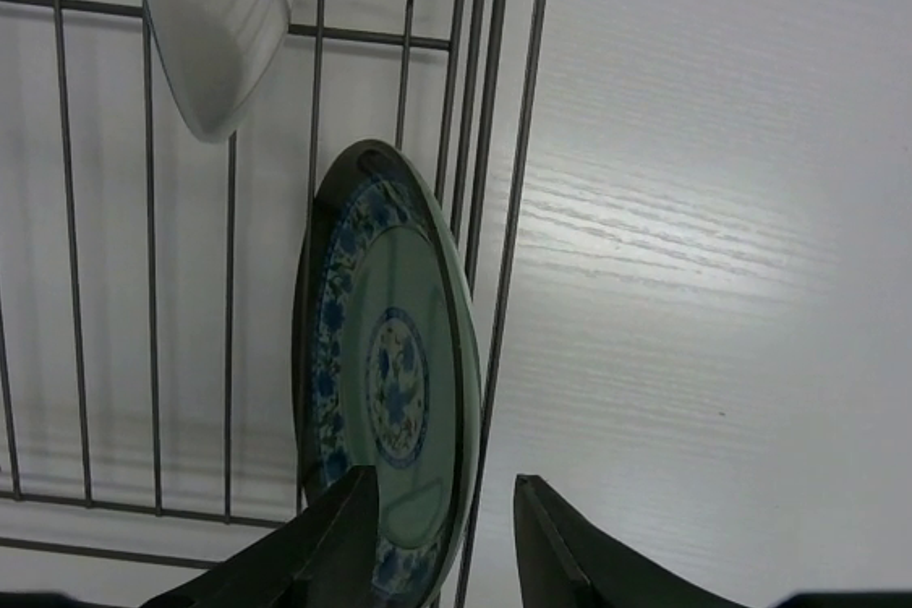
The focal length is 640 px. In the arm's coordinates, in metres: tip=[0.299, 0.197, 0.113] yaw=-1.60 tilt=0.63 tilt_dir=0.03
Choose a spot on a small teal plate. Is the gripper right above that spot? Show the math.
Small teal plate: at (394, 372)
Going straight down, the gripper lands at: (441, 479)
Offset right in the picture: about -0.017 m
Offset up in the picture: about 0.016 m
Picture right, in the arm's axes = (cos(yaw), sin(yaw)) = (cos(-1.60), sin(-1.60)) = (-0.029, -1.000)
Picture up, in the arm's axes = (-sin(yaw), cos(yaw)) = (1.000, -0.029)
Move = offset right * picture right + offset up * picture up = -0.017 * (-0.029, -1.000) + 0.016 * (1.000, -0.029) = (0.016, 0.017) m
Target = tip + move = (0.299, 0.197) + (0.016, 0.017) = (0.315, 0.214) m
Length of the move = sqrt(0.016^2 + 0.017^2) = 0.023 m
Lined up (within 0.02 m)? 0.023 >= 0.02, so no
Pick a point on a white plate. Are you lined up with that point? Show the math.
White plate: at (216, 54)
Going straight down, the gripper lands at: (441, 479)
Offset right in the picture: about -0.048 m
Offset up in the picture: about 0.096 m
Picture right, in the arm's axes = (cos(yaw), sin(yaw)) = (cos(-1.60), sin(-1.60)) = (-0.029, -1.000)
Picture up, in the arm's axes = (-sin(yaw), cos(yaw)) = (1.000, -0.029)
Move = offset right * picture right + offset up * picture up = -0.048 * (-0.029, -1.000) + 0.096 * (1.000, -0.029) = (0.097, 0.045) m
Target = tip + move = (0.299, 0.197) + (0.097, 0.045) = (0.396, 0.242) m
Length of the move = sqrt(0.097^2 + 0.045^2) = 0.107 m
Lined up (within 0.02 m)? 0.107 >= 0.02, so no
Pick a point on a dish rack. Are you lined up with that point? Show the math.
Dish rack: at (86, 503)
Going straight down, the gripper lands at: (441, 479)
Offset right in the picture: about -0.164 m
Offset up in the picture: about -0.056 m
Picture right, in the arm's axes = (cos(yaw), sin(yaw)) = (cos(-1.60), sin(-1.60)) = (-0.029, -1.000)
Picture up, in the arm's axes = (-sin(yaw), cos(yaw)) = (1.000, -0.029)
Move = offset right * picture right + offset up * picture up = -0.164 * (-0.029, -1.000) + (-0.056) * (1.000, -0.029) = (-0.051, 0.166) m
Target = tip + move = (0.299, 0.197) + (-0.051, 0.166) = (0.248, 0.363) m
Length of the move = sqrt((-0.051)^2 + 0.166^2) = 0.174 m
Lined up (within 0.02 m)? 0.174 >= 0.02, so no
